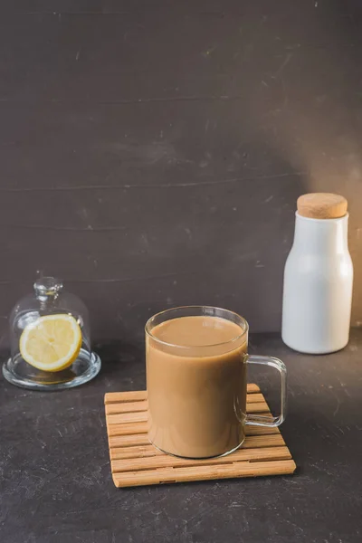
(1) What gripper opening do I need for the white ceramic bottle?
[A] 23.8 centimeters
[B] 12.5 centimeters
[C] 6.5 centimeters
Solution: [C] 6.5 centimeters
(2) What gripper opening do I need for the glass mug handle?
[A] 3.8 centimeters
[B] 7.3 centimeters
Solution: [A] 3.8 centimeters
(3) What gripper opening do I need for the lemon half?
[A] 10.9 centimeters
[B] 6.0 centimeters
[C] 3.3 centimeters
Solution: [B] 6.0 centimeters
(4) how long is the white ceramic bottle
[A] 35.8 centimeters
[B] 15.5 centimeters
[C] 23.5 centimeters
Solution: [B] 15.5 centimeters
